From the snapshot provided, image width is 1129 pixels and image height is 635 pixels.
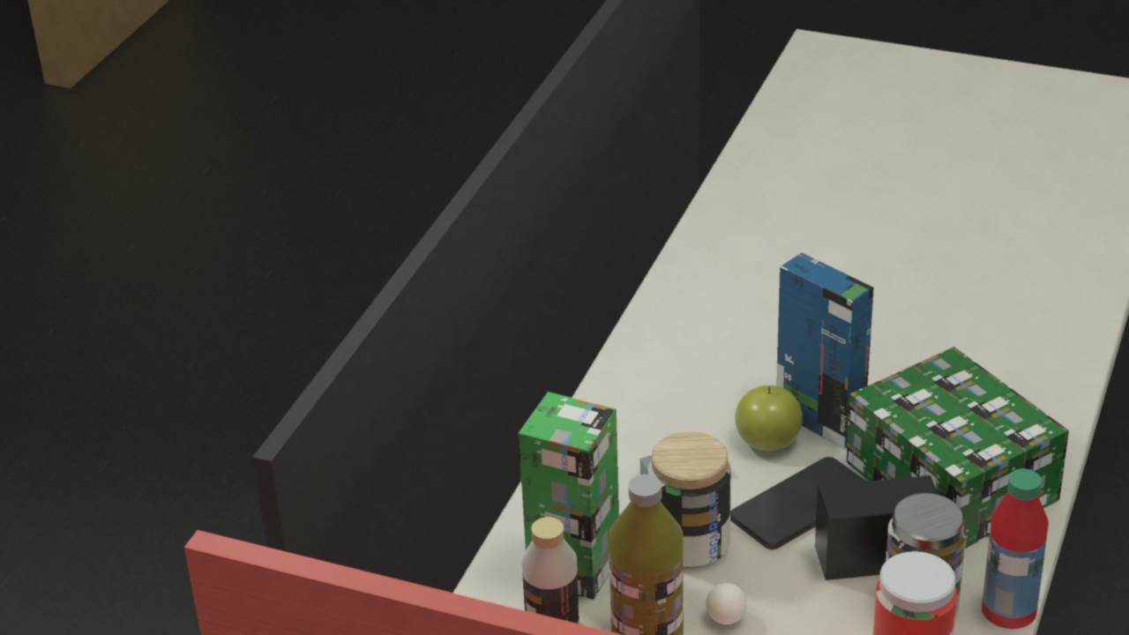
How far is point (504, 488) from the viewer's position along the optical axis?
2667mm

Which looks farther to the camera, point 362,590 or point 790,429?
point 790,429

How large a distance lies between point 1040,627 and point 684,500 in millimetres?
1298

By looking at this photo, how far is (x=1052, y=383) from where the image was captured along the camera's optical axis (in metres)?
2.354

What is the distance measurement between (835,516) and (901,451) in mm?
132

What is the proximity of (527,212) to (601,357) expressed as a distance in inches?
9.37

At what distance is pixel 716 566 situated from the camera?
213.2cm

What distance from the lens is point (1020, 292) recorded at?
2496 mm

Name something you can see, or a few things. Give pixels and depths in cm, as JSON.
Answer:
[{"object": "box", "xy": [823, 342], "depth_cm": 222.0}, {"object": "jar", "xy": [915, 596], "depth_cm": 189.6}]

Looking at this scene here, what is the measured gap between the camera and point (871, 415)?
2.178m

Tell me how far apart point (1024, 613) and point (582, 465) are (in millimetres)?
451

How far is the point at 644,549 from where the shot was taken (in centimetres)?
193.5

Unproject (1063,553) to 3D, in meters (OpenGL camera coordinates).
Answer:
(0.782, -0.370, -3.317)

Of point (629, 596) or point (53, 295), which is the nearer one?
point (629, 596)

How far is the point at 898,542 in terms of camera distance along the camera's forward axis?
200.0 centimetres

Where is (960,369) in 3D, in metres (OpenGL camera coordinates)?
(0.416, -0.055, -2.224)

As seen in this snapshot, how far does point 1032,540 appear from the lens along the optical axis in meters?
1.980

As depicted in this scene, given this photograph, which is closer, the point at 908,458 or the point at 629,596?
the point at 629,596
